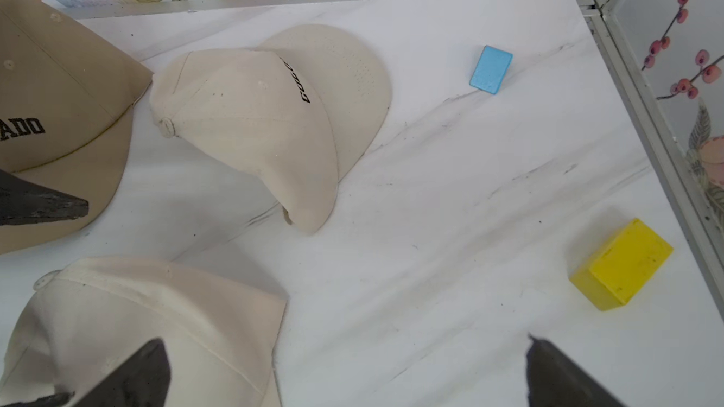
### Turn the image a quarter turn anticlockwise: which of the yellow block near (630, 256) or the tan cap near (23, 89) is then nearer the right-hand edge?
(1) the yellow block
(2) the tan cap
1

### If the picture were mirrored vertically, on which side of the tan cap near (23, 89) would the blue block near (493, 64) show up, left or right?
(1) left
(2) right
2

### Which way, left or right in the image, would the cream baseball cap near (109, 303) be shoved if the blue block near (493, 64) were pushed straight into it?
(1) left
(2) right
1

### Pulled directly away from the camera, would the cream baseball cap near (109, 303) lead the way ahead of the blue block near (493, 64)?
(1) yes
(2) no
2

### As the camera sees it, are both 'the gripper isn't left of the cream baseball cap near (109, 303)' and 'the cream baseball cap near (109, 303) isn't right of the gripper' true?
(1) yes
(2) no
1

